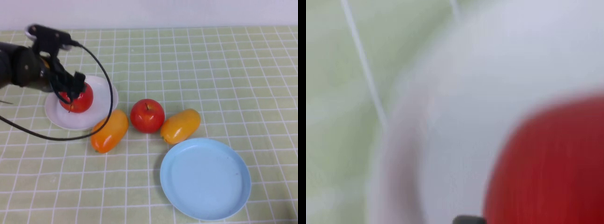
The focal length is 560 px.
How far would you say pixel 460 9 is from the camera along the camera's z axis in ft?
0.889

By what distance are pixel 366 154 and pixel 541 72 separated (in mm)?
87

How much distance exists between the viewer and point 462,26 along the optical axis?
0.825 feet

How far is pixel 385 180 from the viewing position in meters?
0.236

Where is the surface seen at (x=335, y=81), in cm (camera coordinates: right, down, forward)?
(-5.7, -1.5, 27.0)

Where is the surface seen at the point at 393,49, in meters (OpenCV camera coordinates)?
(-0.029, -0.030, 0.270)

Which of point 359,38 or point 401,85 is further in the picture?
point 359,38

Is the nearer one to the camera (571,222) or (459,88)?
(571,222)

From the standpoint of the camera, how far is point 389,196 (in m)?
0.236

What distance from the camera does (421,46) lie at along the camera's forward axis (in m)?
0.268

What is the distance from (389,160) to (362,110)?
0.122 ft

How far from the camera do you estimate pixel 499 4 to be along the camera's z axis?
0.831 feet

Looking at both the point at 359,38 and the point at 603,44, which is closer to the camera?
the point at 603,44

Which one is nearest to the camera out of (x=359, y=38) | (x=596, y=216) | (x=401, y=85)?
(x=596, y=216)

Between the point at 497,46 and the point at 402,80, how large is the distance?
0.154ft

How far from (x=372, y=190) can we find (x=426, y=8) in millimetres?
94

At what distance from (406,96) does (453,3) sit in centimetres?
5.7

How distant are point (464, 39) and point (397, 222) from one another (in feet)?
0.277

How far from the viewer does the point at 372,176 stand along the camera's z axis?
0.235 meters

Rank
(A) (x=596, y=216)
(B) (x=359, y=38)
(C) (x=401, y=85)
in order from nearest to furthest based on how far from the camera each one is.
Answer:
(A) (x=596, y=216) → (C) (x=401, y=85) → (B) (x=359, y=38)

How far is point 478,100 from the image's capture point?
252 millimetres

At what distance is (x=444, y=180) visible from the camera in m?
0.245

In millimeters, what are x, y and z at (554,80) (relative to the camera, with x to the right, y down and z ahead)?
(44, -14, 252)
